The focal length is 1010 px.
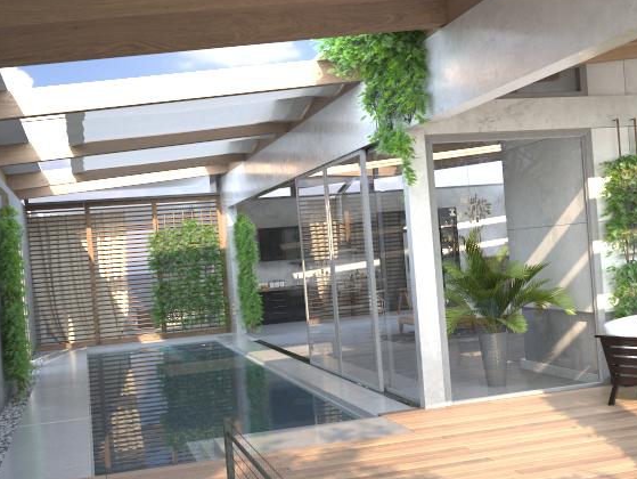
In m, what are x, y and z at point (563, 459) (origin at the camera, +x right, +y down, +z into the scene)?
(1.73, 1.55, 6.99)

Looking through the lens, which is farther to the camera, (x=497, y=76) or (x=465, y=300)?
(x=465, y=300)

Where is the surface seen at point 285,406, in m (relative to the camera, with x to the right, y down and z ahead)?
(-0.36, 1.86, 11.30)

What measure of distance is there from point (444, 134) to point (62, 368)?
9.82 meters

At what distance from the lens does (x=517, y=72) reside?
7.09 m

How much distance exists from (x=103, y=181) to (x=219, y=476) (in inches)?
561

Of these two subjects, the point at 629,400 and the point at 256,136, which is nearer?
the point at 629,400

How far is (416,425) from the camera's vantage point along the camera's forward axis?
8.84m

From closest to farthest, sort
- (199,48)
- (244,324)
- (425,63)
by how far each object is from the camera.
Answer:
(199,48), (425,63), (244,324)

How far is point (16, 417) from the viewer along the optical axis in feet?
38.7

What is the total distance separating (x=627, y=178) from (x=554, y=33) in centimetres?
401

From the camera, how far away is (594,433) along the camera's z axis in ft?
25.4

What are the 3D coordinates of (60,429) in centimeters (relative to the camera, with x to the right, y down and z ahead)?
(-263, 195, 1065)

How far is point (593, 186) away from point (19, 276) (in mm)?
7745

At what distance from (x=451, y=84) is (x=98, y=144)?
742 centimetres

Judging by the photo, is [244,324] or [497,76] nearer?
[497,76]

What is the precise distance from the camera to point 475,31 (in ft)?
25.6

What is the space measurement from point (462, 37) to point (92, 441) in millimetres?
5348

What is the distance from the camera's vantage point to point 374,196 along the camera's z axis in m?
11.2

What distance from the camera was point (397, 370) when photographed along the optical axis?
10876 millimetres

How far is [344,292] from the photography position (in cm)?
1253

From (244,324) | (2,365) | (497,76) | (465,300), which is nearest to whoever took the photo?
(497,76)

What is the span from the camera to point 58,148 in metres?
14.4
